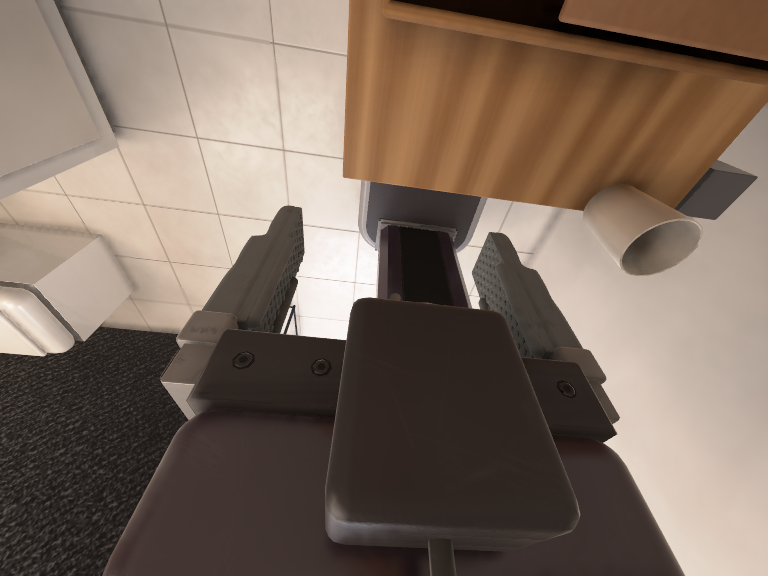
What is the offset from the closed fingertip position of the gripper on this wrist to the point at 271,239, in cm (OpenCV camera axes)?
(-5.1, 0.5, -3.8)

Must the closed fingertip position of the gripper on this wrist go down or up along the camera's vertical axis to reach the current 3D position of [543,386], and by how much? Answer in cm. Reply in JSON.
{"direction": "down", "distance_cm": 4.9}

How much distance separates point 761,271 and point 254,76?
1344mm

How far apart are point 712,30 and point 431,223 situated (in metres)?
0.840

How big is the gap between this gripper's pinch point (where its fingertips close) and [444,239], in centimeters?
81.0

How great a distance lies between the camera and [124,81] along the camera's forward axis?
92.5cm

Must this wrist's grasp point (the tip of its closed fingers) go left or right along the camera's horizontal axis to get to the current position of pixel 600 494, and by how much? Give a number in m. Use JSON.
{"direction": "right", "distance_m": 0.036}

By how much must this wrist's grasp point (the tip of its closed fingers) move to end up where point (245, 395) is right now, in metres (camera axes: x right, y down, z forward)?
(-0.034, 0.047, -0.095)

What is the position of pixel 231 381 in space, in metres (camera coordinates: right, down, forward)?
(-0.033, 0.020, 0.063)

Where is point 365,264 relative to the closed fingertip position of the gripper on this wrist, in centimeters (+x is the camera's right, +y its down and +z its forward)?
(-9.4, -8.8, 124.3)

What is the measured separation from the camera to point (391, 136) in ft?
0.994

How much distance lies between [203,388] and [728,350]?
92.9cm

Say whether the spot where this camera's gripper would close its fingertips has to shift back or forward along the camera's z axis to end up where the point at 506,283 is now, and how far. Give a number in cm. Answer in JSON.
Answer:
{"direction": "back", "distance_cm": 3.5}

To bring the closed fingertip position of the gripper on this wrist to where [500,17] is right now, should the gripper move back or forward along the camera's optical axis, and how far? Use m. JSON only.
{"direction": "forward", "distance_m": 0.081}

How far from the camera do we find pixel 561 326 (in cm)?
10.4

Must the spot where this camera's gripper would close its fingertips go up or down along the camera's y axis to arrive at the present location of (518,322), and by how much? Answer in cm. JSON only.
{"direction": "down", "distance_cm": 3.7}

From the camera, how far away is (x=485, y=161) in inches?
12.53

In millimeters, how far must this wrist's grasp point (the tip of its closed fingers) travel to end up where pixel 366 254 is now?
1213

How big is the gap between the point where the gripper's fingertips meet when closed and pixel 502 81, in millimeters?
227

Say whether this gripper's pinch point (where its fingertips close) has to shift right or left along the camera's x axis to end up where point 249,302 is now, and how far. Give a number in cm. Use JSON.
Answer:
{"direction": "left", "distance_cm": 4.8}
